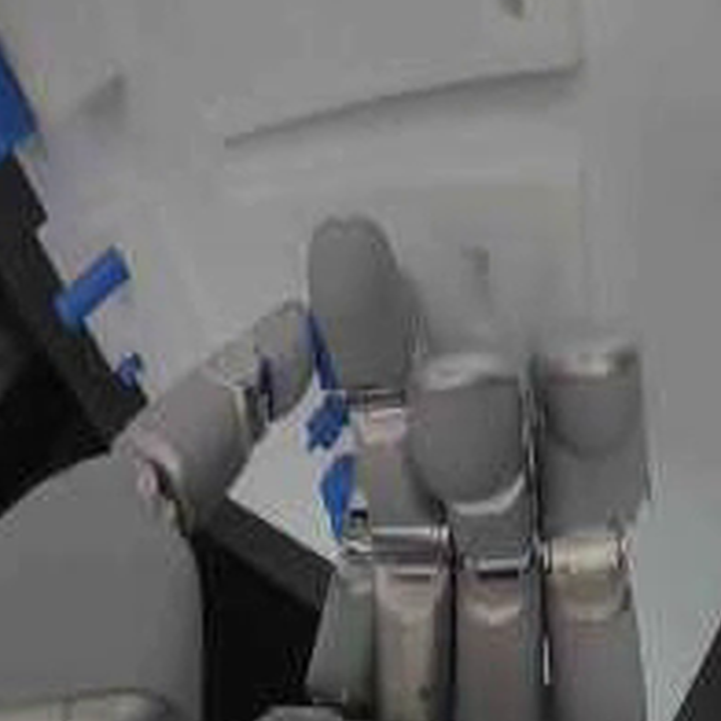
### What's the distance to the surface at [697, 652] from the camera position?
Estimated at 14.6 cm.

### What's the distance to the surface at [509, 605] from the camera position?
Estimated at 8.5 cm.

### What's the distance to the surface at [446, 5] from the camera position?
Estimated at 8.6 cm.

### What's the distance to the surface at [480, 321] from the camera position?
Estimated at 12.4 cm.

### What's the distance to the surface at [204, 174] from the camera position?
Estimated at 16.8 cm.

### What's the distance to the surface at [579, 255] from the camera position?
Estimated at 9.9 cm.

